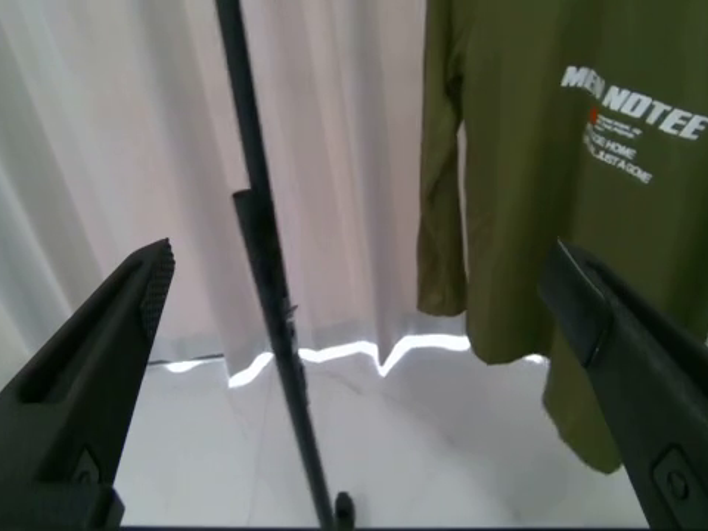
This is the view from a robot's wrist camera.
Which is farther out, the spot at pixel (223, 334) or the spot at pixel (357, 22)?
=> the spot at pixel (223, 334)
From the spot at pixel (328, 202), how far is the spot at pixel (223, 334)? Roughly is fine. Spell it out.
=> four hundred fifty-four millimetres
whats closer to the camera the spot at pixel (556, 232) or the spot at pixel (328, 202)
=> the spot at pixel (556, 232)
What is the depth value of the spot at pixel (170, 438)? Roughly is fine. Spell it out.
=> one thousand one hundred twenty-nine millimetres
